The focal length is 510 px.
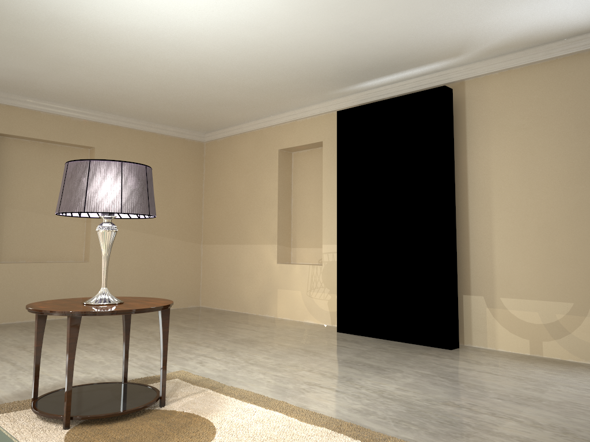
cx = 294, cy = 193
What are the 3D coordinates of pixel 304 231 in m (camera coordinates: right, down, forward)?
(0.11, 0.44, 5.92)

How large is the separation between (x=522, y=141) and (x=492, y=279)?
1.12m

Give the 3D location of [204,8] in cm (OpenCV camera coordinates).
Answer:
(-60, -123, 339)

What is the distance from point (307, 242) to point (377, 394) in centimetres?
317

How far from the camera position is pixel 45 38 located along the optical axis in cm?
391

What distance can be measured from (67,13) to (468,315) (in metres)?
3.80

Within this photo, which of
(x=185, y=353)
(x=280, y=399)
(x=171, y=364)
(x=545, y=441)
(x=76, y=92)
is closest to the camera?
(x=545, y=441)

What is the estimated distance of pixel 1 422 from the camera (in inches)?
87.5

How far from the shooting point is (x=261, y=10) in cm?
341

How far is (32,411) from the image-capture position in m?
2.28

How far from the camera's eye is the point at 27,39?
3930 mm

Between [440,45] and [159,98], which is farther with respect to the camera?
[159,98]

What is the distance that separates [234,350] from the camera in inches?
154

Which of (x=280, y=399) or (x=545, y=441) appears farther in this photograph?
(x=280, y=399)

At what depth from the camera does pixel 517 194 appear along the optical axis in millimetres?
4008

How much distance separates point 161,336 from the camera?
2.50m

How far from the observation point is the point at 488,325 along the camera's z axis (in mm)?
4083

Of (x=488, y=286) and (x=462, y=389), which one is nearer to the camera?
(x=462, y=389)

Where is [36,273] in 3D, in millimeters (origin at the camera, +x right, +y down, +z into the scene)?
(-2750, 844, 5417)

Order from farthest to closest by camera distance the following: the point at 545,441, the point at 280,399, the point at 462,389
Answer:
the point at 462,389 → the point at 280,399 → the point at 545,441

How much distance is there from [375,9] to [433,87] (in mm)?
1445

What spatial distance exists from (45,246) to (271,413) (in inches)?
166

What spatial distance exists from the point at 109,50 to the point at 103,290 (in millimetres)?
2377
